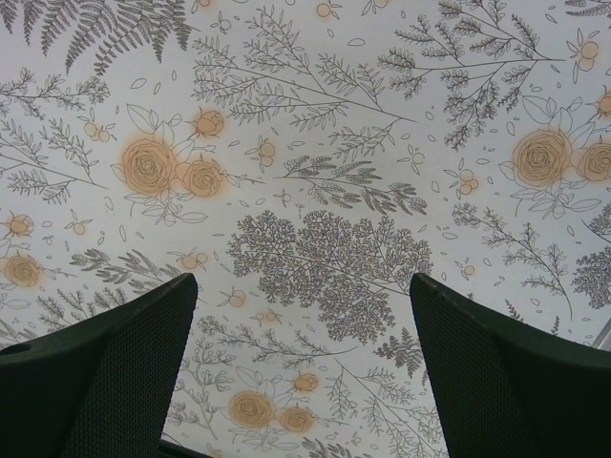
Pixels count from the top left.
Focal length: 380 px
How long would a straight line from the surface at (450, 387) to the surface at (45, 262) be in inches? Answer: About 12.4 inches
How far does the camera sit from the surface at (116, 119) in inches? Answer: About 10.5 inches
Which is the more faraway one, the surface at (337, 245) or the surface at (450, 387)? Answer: The surface at (337, 245)
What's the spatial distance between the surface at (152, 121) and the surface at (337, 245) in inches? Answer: About 6.3 inches
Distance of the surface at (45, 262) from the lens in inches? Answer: About 11.7 inches
